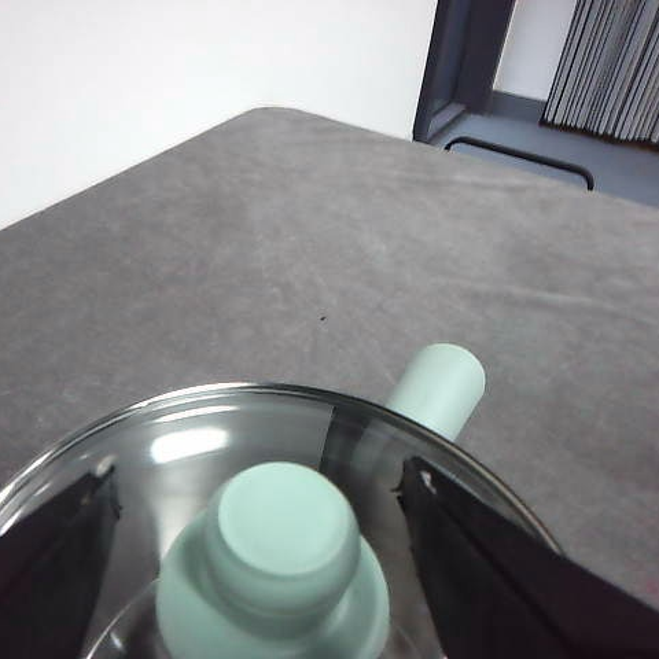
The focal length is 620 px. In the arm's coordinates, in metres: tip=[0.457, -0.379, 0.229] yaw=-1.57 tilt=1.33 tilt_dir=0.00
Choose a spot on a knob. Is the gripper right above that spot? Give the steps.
Knob: at (278, 527)
Going straight down, the gripper lands at: (266, 494)
Offset right in the picture: about 0.002 m
Offset up in the picture: about -0.008 m
Picture right, in the arm's axes = (cos(yaw), sin(yaw)) = (cos(-1.57), sin(-1.57)) = (0.001, -1.000)
Picture up, in the arm's axes = (-sin(yaw), cos(yaw)) = (1.000, 0.001)
Move = offset right * picture right + offset up * picture up = 0.002 * (0.001, -1.000) + (-0.008) * (1.000, 0.001) = (-0.008, -0.002) m
New position = tip + move = (0.457, -0.379) + (-0.008, -0.002) = (0.449, -0.381) m
Length of the move = sqrt((-0.008)^2 + (-0.002)^2) = 0.008 m
Lined up (within 0.02 m)? 0.008 < 0.02, so yes
